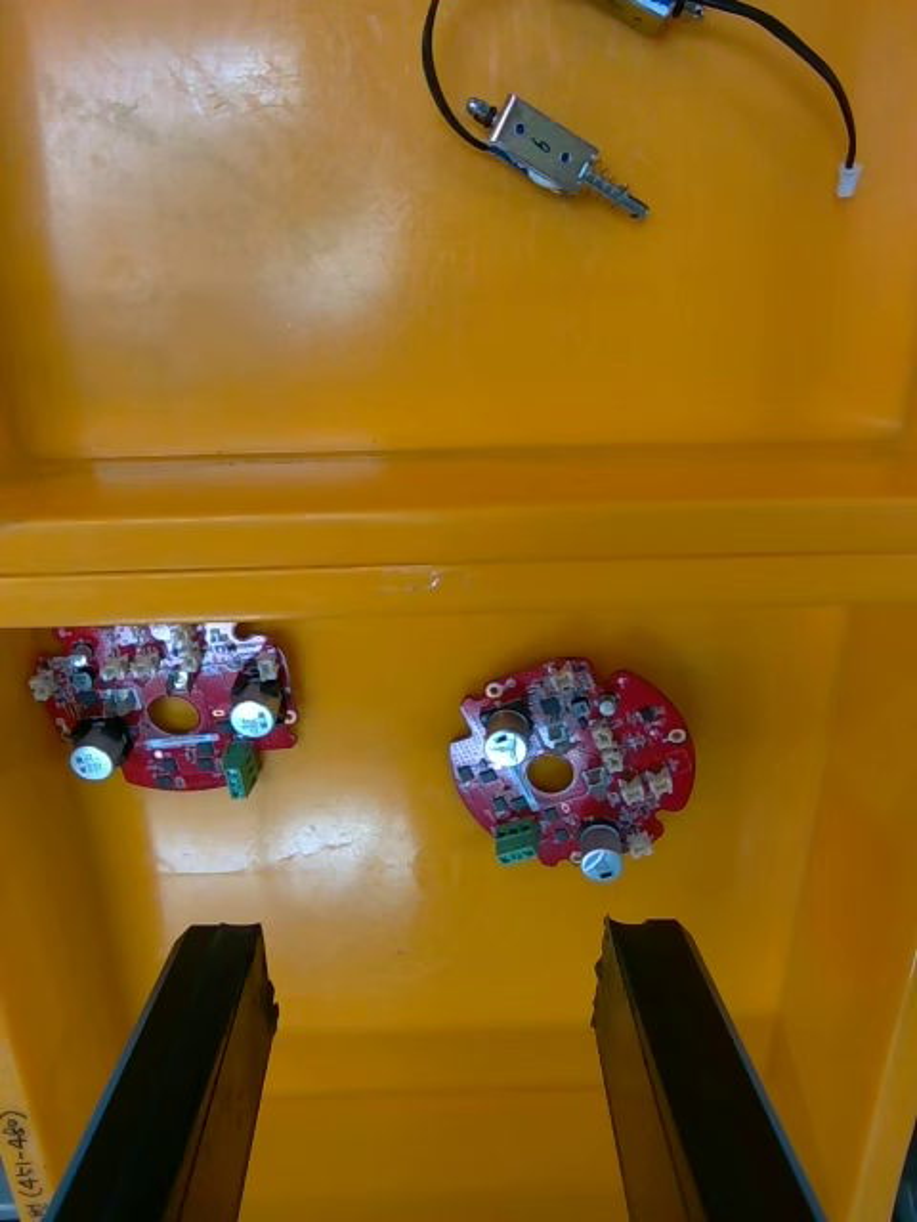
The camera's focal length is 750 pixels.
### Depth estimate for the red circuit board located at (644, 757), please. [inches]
about 11.0 inches

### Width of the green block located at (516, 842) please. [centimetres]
about 1.7 centimetres

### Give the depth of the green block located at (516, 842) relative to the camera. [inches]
about 11.6 inches

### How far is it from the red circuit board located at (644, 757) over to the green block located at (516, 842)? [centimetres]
about 6.1 centimetres

